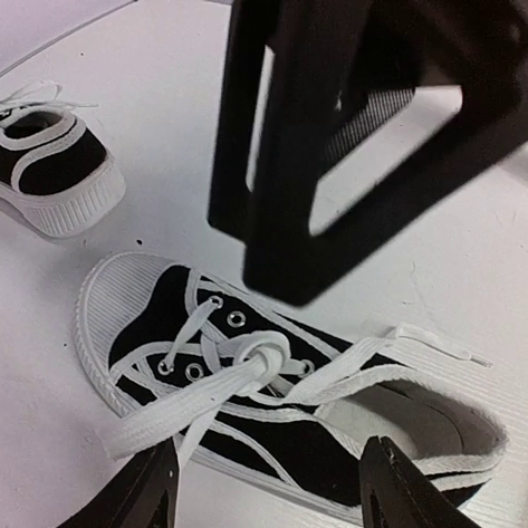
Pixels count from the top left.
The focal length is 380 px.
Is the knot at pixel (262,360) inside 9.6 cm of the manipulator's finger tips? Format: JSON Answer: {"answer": true}
